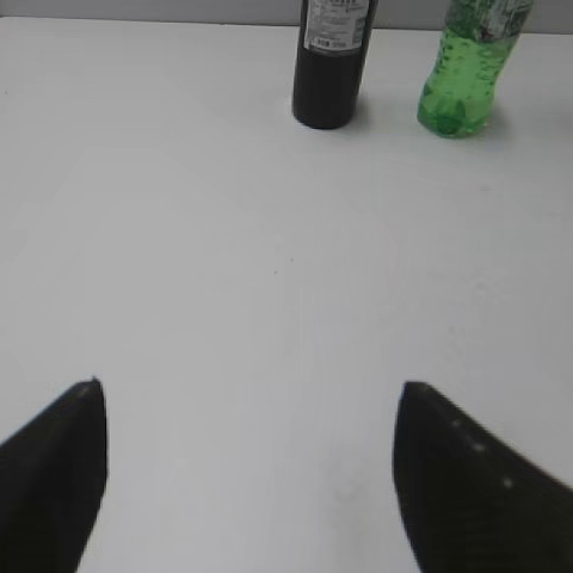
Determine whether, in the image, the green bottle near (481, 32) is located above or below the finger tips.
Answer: Above.
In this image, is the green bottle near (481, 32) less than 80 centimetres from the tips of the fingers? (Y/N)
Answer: Y.
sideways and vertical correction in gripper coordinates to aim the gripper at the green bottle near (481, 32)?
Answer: Right: 18.3 centimetres, up: 8.0 centimetres.
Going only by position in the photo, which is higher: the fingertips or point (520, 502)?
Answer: The fingertips.
